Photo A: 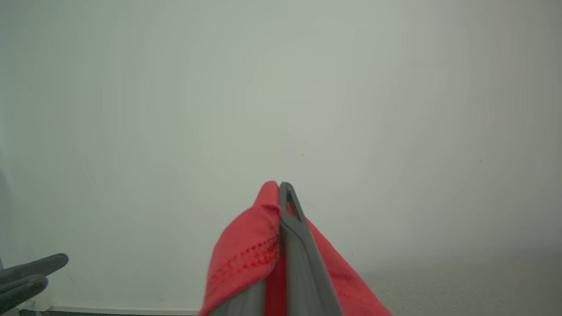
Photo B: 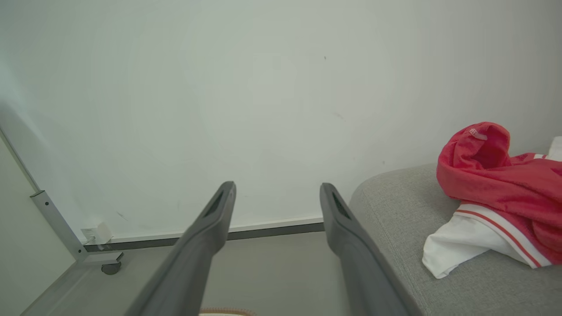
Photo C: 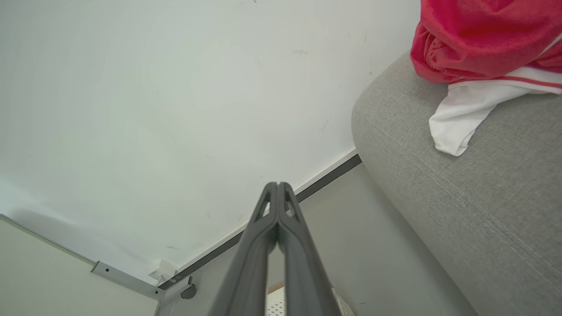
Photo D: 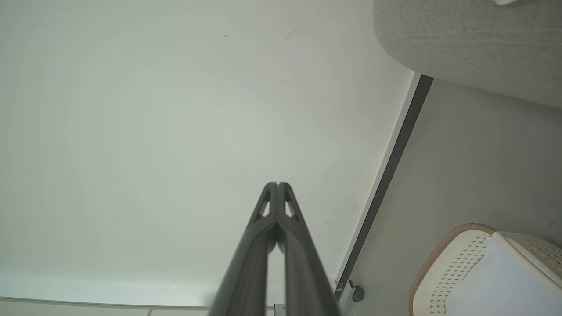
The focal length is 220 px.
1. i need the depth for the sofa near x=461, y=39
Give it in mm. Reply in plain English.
As far as I can tell, the sofa near x=461, y=39 is 192 millimeters from the camera.
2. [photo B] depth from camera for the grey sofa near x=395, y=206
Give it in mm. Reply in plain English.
Seen from the camera, the grey sofa near x=395, y=206 lies at a depth of 360 millimeters.
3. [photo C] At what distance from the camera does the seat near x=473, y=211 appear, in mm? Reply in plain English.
As far as I can tell, the seat near x=473, y=211 is 186 millimeters from the camera.
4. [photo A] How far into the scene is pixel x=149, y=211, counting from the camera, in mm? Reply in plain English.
The z-distance from the camera to pixel x=149, y=211 is 716 millimeters.
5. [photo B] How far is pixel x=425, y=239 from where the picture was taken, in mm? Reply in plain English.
The estimated depth of pixel x=425, y=239 from the camera is 283 millimeters.
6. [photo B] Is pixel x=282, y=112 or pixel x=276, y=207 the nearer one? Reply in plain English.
Comparing pixel x=282, y=112 and pixel x=276, y=207, the smaller distance from the camera belongs to pixel x=282, y=112.
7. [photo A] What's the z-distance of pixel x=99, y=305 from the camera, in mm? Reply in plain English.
The picture puts pixel x=99, y=305 at a depth of 786 millimeters.
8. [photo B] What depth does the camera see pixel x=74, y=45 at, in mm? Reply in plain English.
Looking through the camera, pixel x=74, y=45 is about 610 millimeters away.
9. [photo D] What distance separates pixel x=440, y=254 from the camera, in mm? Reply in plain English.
Pixel x=440, y=254 appears at a camera distance of 413 millimeters.
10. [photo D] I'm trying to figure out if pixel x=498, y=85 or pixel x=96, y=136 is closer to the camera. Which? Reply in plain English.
Of pixel x=498, y=85 and pixel x=96, y=136, the camera is closer to pixel x=498, y=85.
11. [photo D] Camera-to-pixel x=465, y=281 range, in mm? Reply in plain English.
Along the camera's viewing axis, pixel x=465, y=281 is 439 millimeters out.
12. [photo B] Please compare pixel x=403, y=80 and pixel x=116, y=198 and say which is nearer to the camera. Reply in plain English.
In the comparison between pixel x=403, y=80 and pixel x=116, y=198, the closer to the camera is pixel x=403, y=80.
